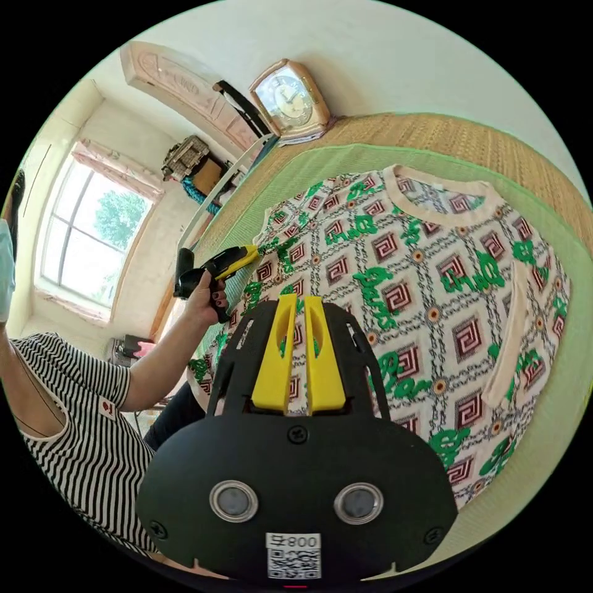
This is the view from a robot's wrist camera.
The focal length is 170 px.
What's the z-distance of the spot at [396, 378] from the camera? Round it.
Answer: roughly 19cm
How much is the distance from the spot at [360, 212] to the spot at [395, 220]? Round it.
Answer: roughly 7cm
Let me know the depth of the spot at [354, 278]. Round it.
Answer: roughly 27cm
